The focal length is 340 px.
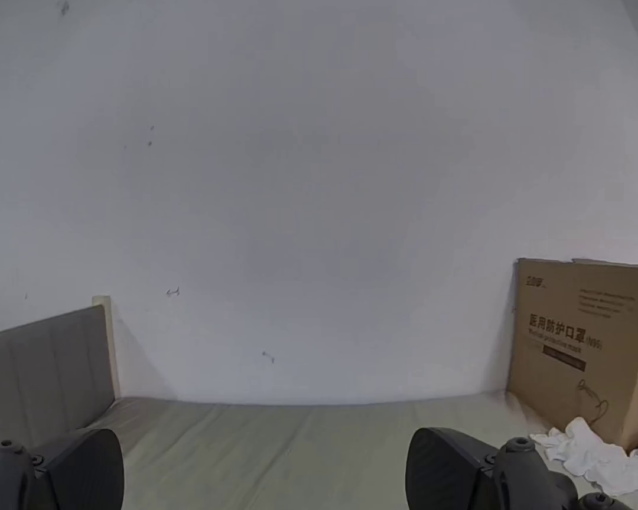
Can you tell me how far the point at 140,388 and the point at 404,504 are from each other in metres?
0.996

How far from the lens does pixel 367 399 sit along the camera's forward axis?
111.1 cm

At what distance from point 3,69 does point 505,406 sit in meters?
2.691

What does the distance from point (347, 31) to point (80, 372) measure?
1.516 m

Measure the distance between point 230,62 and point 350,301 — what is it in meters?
0.963

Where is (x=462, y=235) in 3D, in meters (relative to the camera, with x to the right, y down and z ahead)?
(0.511, -0.072, 1.130)

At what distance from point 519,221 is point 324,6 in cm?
109.8

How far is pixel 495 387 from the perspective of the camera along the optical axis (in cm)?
114.3

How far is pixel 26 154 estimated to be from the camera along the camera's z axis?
1034 millimetres

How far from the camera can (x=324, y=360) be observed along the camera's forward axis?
3.624 ft

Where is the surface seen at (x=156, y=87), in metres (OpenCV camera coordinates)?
(-0.590, -0.655, 1.071)

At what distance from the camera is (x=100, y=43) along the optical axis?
1053 millimetres

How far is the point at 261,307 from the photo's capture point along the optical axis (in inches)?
43.15

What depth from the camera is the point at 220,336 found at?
1087 mm

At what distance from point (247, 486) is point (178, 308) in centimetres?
66.8

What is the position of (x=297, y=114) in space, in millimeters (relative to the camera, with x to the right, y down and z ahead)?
(-63, -488, 1099)

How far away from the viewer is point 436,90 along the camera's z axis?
3.678 ft

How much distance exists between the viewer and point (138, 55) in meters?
1.065
